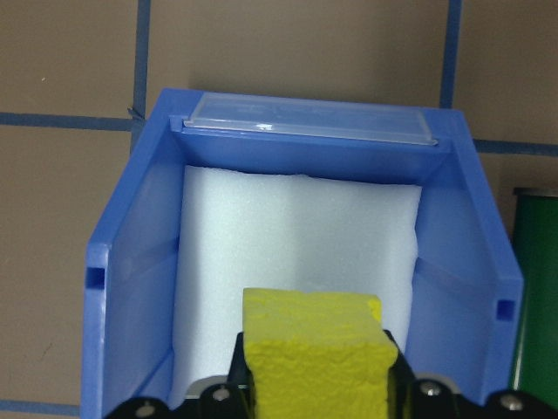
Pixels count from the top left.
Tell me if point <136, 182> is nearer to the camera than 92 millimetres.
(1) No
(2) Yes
1
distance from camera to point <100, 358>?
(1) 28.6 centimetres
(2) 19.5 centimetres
2
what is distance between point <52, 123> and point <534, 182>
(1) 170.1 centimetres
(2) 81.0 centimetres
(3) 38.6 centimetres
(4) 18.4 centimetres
3
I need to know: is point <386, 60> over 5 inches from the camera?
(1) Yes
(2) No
1
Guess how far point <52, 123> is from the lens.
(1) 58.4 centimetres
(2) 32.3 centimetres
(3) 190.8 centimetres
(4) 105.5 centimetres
2
